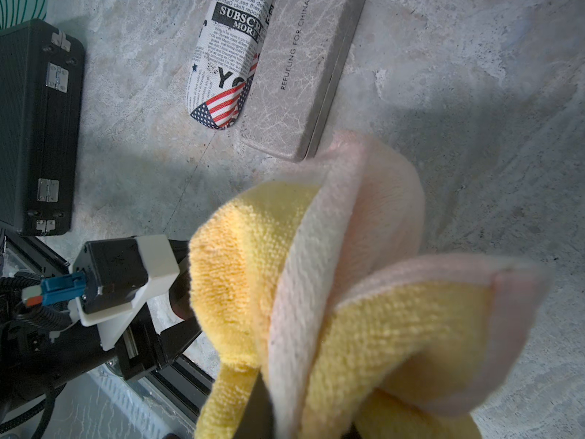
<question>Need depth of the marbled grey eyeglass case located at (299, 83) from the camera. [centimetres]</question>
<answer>20.6</answer>
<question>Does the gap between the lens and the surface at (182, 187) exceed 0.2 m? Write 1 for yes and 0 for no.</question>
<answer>1</answer>
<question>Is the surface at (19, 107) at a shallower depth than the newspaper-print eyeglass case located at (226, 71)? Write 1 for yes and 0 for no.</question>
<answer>0</answer>
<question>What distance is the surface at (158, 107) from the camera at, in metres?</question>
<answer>0.333</answer>
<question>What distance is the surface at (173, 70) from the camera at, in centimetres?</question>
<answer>32.2</answer>
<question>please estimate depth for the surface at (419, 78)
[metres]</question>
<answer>0.196</answer>
